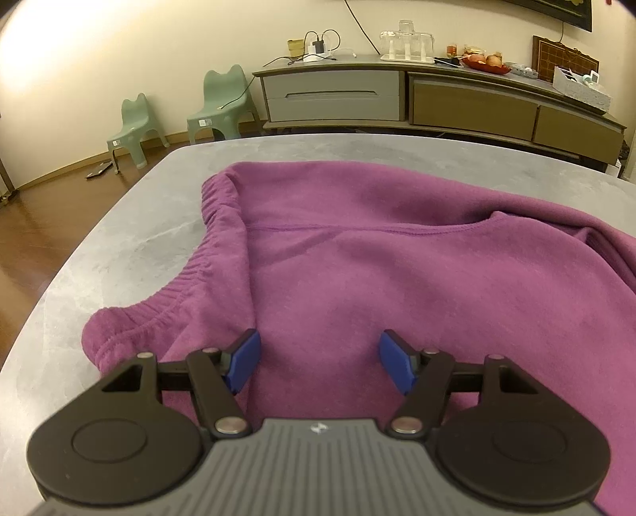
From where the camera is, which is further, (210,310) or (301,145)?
(301,145)

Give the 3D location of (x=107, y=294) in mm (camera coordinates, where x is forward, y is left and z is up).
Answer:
(208, 191, -27)

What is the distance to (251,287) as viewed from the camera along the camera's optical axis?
172 millimetres

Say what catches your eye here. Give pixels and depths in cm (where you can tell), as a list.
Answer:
- wooden floor [32, 238]
- long low cabinet [398, 99]: 105.0 cm
- purple sweatshirt [358, 258]: 17.4 cm
- grey table [139, 238]: 25.7 cm

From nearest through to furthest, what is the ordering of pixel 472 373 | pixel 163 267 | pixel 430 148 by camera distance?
pixel 472 373 → pixel 163 267 → pixel 430 148

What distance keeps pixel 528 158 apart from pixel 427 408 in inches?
14.57

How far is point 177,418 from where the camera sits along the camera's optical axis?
0.183 ft

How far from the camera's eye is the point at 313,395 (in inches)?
5.01

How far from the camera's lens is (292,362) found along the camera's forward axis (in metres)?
0.137

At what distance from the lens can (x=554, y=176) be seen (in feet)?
0.847

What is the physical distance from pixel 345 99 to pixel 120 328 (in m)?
1.250

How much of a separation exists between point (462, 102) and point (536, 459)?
4.111 feet

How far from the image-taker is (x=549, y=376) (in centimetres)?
10.7

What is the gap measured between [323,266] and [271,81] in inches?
50.26

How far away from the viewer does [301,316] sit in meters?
0.153

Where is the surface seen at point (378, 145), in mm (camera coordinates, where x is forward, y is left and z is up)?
(328, -67, 143)

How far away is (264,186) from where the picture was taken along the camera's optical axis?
0.763 feet

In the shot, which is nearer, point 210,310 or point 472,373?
point 472,373
